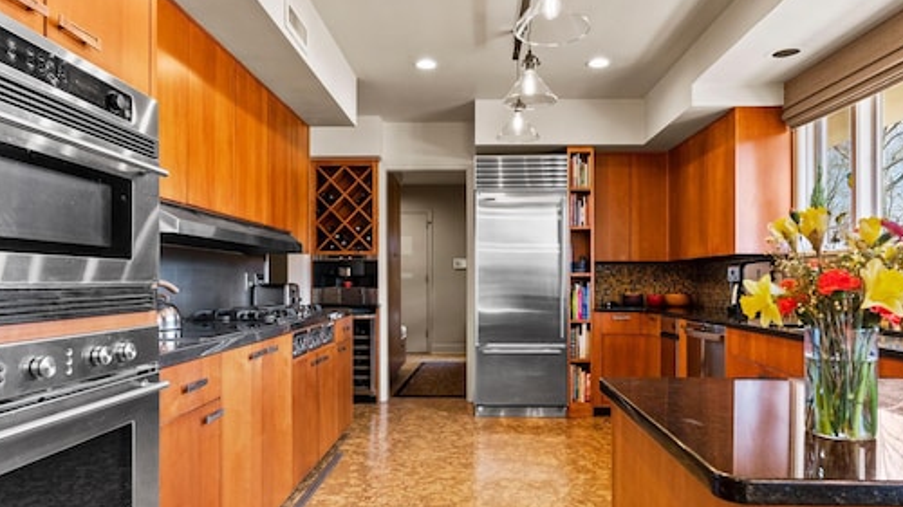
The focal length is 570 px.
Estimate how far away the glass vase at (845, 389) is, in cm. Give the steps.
Endpoints: (841, 324), (841, 440)
Actual size ≈ 18.5 cm
Apparent size = 440 - 324 = 116 px
Distance from the camera = focal length * actual size / apparent size = 570 * 18.5 / 116 = 90.9 cm
